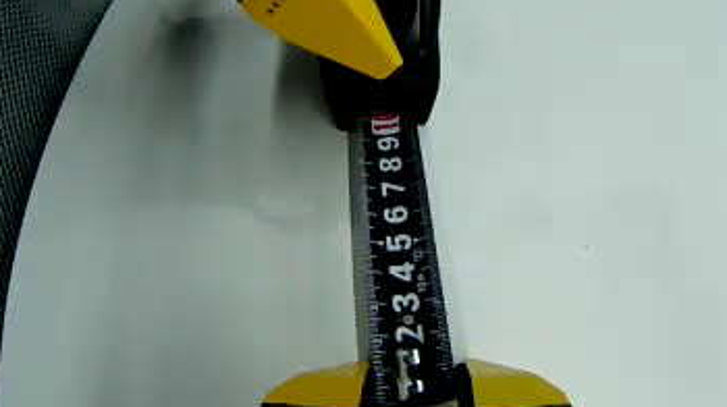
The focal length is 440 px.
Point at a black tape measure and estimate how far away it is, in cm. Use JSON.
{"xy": [412, 362], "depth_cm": 11.4}
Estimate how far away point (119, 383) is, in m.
0.12
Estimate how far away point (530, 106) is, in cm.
18.0
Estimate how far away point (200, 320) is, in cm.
13.2
